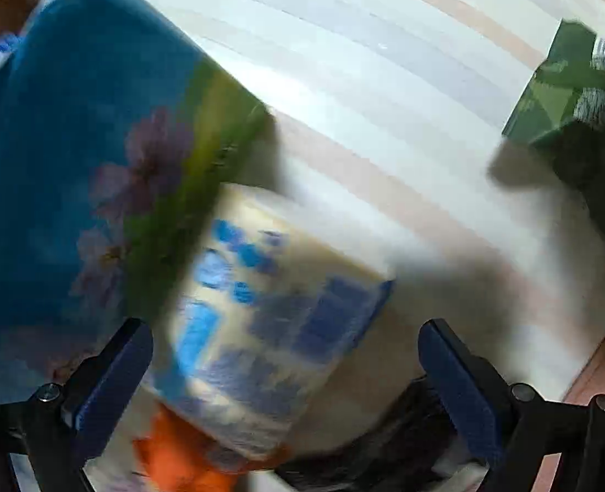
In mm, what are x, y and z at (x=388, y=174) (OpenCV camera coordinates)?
(32, -26, 119)

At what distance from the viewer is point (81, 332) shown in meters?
0.089

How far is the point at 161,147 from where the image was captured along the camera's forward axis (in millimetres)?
81

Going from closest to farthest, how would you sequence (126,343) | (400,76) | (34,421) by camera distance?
1. (34,421)
2. (126,343)
3. (400,76)

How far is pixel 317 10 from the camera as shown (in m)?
0.114

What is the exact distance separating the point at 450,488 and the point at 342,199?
16.0cm

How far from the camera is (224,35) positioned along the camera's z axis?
123 mm

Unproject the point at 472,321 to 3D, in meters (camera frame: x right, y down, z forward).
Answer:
(0.068, 0.030, 0.121)

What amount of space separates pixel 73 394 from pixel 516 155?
0.161 meters

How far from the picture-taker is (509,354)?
0.119m

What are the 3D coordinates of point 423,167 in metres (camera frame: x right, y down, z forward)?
(0.045, -0.028, 0.116)

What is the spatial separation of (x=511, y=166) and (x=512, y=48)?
0.051m

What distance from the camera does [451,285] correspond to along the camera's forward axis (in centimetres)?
12.0

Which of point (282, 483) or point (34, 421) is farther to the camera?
point (282, 483)

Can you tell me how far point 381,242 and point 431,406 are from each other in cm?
7.6

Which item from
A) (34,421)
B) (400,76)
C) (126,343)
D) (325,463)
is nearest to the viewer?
(34,421)

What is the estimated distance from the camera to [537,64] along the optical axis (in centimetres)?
10.0

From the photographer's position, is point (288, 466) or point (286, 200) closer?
point (286, 200)

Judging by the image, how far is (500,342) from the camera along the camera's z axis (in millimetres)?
119

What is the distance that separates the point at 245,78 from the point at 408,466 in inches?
7.53

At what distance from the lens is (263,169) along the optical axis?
0.128 m

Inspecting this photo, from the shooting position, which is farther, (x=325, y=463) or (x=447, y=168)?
(x=325, y=463)

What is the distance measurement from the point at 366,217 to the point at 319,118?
0.041 metres
